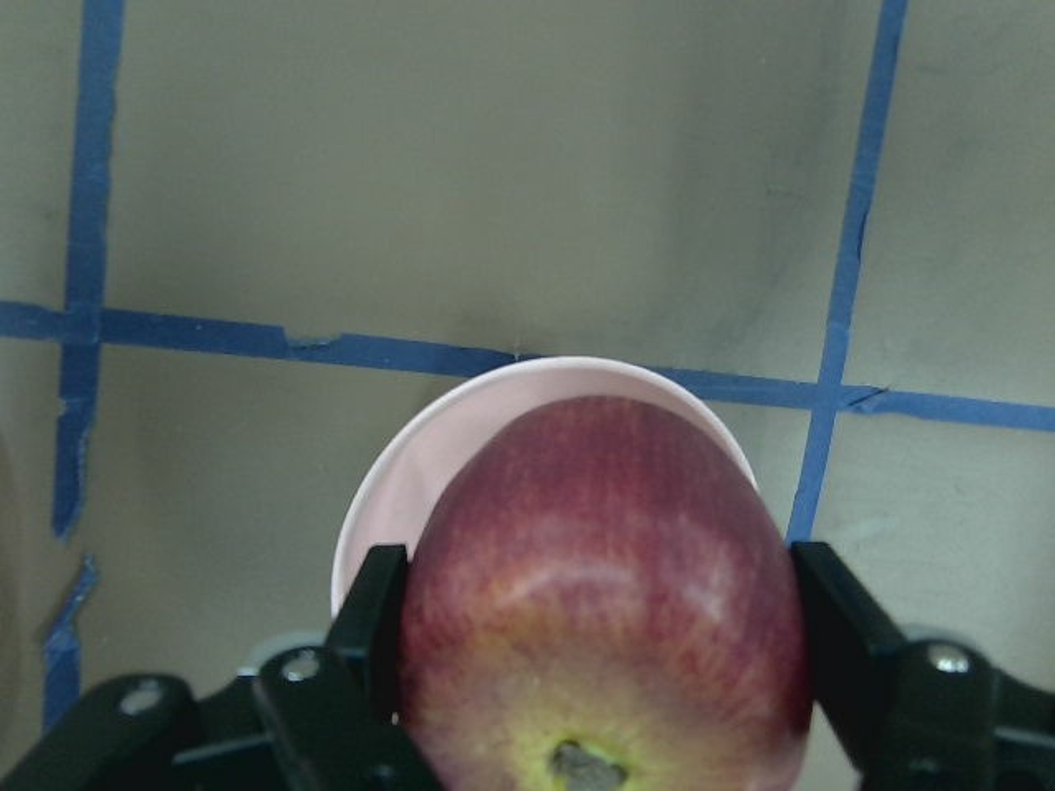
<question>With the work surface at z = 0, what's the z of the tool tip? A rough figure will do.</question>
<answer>about 102 millimeters</answer>
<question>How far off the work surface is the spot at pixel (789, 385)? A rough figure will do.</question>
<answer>about 0 millimeters</answer>
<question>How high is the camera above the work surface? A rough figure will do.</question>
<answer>about 244 millimeters</answer>
